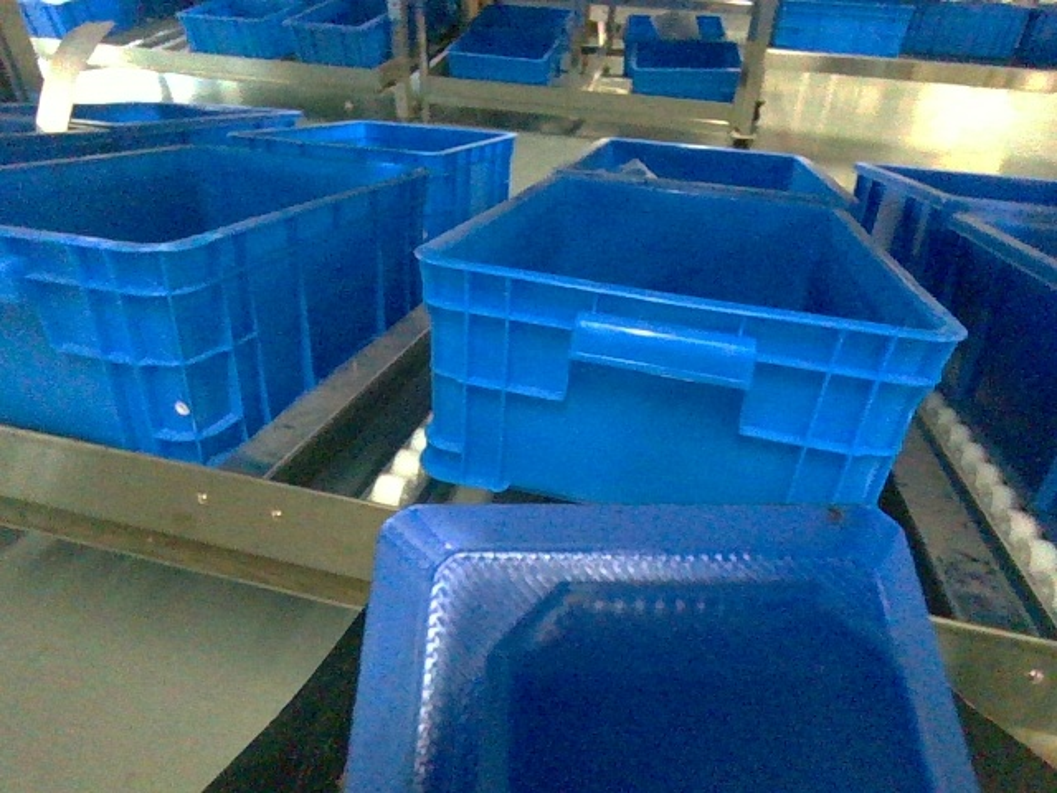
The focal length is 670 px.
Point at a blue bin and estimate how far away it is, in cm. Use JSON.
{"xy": [648, 342], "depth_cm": 37.8}
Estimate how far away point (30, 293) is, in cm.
42.6
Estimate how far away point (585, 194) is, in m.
0.764
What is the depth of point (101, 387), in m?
0.454
